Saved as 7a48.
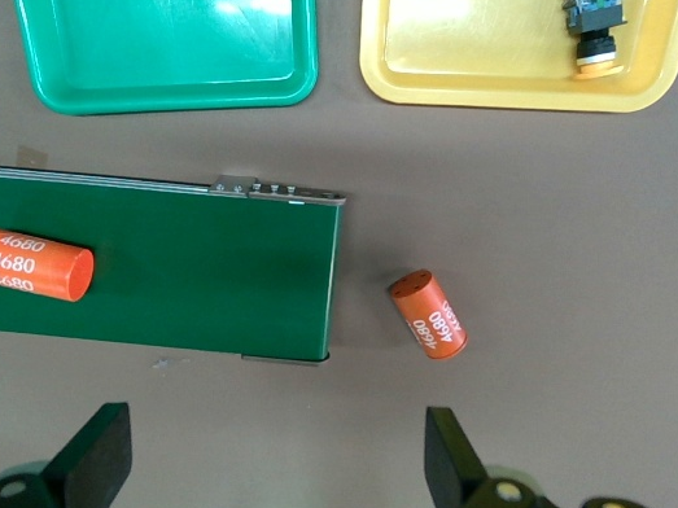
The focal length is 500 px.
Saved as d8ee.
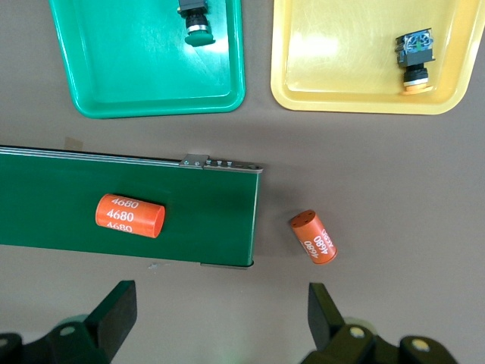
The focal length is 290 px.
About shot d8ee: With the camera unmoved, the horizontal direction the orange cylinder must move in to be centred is right.
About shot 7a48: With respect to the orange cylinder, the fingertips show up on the right side of the frame.
